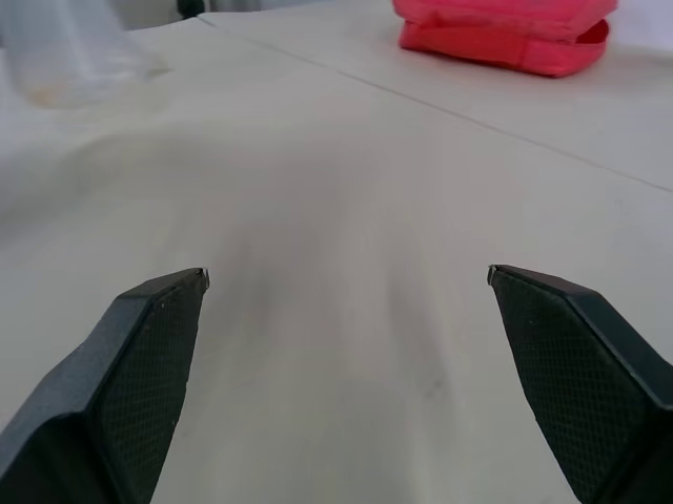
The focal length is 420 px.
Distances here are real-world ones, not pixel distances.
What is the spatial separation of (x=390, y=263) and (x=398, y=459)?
99mm

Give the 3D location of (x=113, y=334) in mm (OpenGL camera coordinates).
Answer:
(-34, -14, -65)

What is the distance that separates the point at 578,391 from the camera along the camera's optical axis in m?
0.068

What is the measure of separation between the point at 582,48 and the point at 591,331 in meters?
0.489

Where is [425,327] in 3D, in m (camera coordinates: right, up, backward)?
(0.042, -0.034, -0.179)

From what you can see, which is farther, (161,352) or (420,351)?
(420,351)

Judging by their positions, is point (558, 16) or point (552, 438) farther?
point (558, 16)

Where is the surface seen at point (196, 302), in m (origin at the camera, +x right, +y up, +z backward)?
(-0.030, -0.013, -0.095)

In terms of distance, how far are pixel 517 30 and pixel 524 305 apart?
18.05 inches

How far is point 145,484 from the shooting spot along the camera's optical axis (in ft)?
0.217

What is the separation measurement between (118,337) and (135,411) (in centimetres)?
1.2

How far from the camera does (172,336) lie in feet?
0.262

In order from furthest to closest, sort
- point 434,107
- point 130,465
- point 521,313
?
point 434,107 > point 521,313 > point 130,465

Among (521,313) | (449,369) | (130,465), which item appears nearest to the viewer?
(130,465)

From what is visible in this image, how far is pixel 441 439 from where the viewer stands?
5.49 inches

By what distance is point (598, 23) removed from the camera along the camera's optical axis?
1.505ft

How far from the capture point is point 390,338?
0.575ft

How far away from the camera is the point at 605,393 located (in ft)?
0.204

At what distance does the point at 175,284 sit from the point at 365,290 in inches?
4.83

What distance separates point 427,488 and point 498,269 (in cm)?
7.6

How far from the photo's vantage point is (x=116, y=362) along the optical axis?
6.0cm

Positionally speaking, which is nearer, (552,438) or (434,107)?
(552,438)

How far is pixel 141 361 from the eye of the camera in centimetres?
6.6
